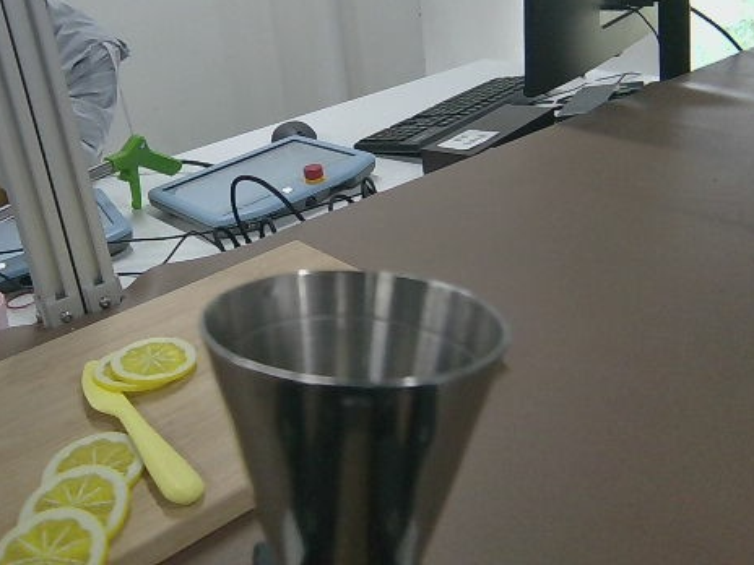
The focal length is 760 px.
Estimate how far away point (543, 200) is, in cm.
72.2
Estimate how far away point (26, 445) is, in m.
0.455
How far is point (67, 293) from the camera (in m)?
0.613
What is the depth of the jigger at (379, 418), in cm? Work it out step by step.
Physical size ≈ 3.7 cm
Edges: (231, 418), (475, 418)
Apparent size = 475 − 231 = 244 px
Depth = focal length × physical size ÷ apparent size = 760 × 3.7 ÷ 244 = 11.5 cm
